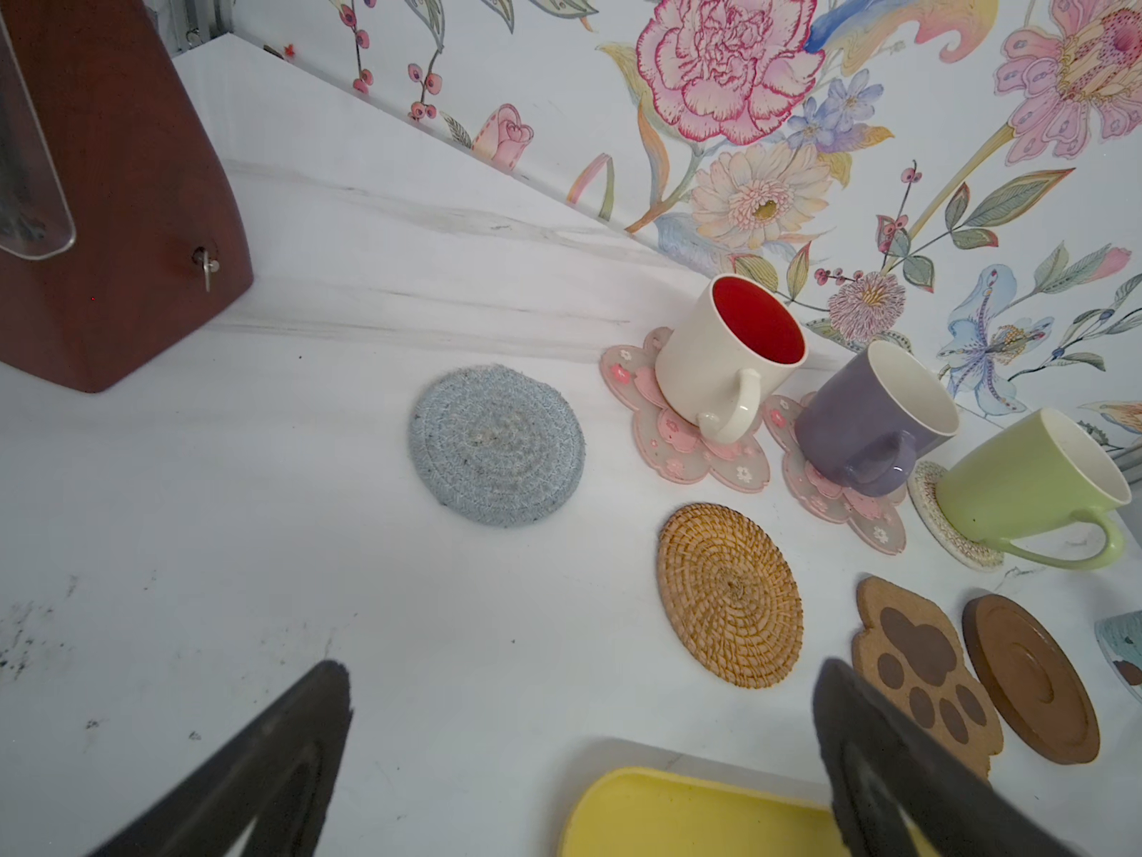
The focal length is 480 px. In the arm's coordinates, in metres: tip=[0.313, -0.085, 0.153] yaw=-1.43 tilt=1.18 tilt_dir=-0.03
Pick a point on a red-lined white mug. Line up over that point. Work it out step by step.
Red-lined white mug: pixel (719, 364)
Spot straight below the gripper: (441, 770)
Error right in the picture ≈ 0.139 m
Error up in the picture ≈ 0.212 m
Picture right, in the arm's axes = (cos(yaw), sin(yaw)) = (cos(-1.43), sin(-1.43)) = (0.140, -0.990)
Picture up, in the arm's axes = (-sin(yaw), cos(yaw)) = (0.990, 0.140)
Move = error right × picture right + error up × picture up = 0.139 × (0.140, -0.990) + 0.212 × (0.990, 0.140) = (0.229, -0.108) m
Target = tip + move = (0.313, -0.085) + (0.229, -0.108) = (0.542, -0.193) m
Length of the move = √(0.229² + (-0.108)²) = 0.253 m
Lined up before moving (within 0.02 m)? 0.253 ≥ 0.02, so no
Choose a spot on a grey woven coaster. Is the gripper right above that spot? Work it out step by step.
Grey woven coaster: pixel (497, 445)
Spot straight below the gripper: (441, 770)
Error right in the picture ≈ 0.006 m
Error up in the picture ≈ 0.150 m
Picture right, in the arm's axes = (cos(yaw), sin(yaw)) = (cos(-1.43), sin(-1.43)) = (0.140, -0.990)
Picture up, in the arm's axes = (-sin(yaw), cos(yaw)) = (0.990, 0.140)
Move = error right × picture right + error up × picture up = 0.006 × (0.140, -0.990) + 0.150 × (0.990, 0.140) = (0.149, 0.015) m
Target = tip + move = (0.313, -0.085) + (0.149, 0.015) = (0.462, -0.070) m
Length of the move = √(0.149² + 0.015²) = 0.150 m
Lined up (within 0.02 m)? 0.150 ≥ 0.02, so no
